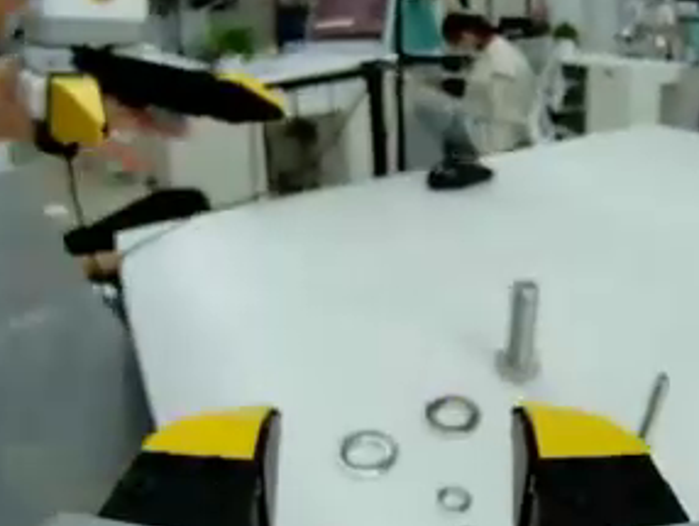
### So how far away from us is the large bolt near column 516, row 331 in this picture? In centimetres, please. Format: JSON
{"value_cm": 32.7}

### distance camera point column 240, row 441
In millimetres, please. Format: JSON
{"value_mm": 98}

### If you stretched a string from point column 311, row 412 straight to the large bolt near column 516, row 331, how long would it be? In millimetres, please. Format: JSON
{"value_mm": 143}

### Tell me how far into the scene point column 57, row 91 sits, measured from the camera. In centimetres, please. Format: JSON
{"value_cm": 19.3}

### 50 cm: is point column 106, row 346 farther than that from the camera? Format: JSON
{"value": false}

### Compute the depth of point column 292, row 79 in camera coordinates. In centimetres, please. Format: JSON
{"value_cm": 85.3}

